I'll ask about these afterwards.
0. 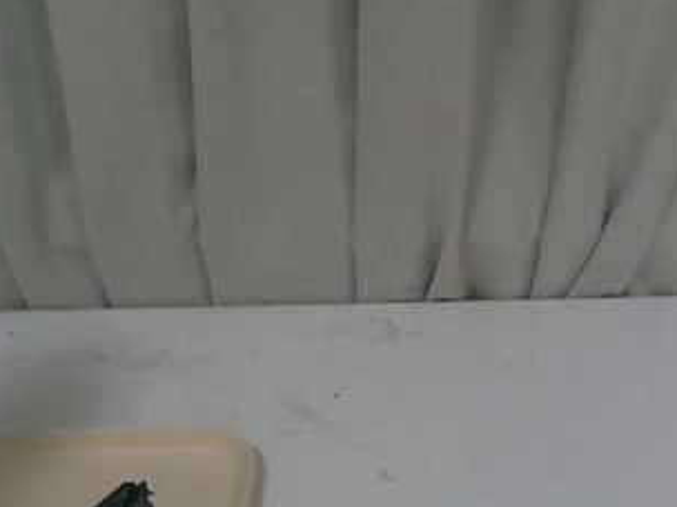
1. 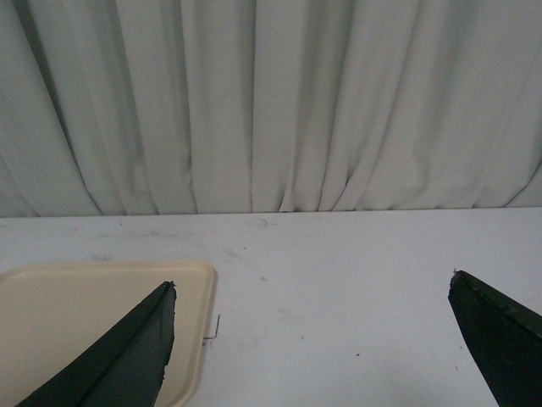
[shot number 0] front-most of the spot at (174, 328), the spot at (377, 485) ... The spot at (377, 485).
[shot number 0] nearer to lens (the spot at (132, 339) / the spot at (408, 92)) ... The spot at (408, 92).
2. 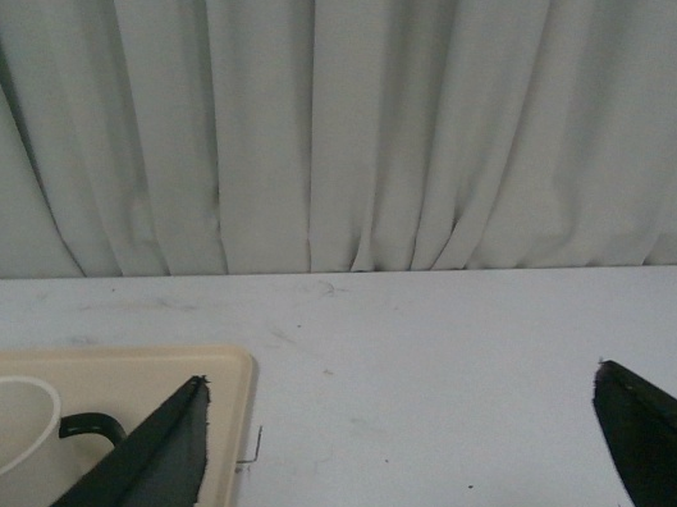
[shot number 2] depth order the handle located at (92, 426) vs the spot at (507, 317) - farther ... The spot at (507, 317).
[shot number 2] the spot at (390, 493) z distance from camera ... 37 cm.
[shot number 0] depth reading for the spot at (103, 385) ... 57 cm.
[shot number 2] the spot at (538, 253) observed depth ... 64 cm.
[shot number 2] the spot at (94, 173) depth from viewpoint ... 53 cm.
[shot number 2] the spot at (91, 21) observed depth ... 46 cm.
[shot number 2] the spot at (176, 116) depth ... 51 cm.
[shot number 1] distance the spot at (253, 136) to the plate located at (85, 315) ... 34 cm.
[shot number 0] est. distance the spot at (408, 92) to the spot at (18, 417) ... 31 cm.
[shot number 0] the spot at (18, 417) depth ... 55 cm.
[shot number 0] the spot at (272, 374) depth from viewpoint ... 57 cm.
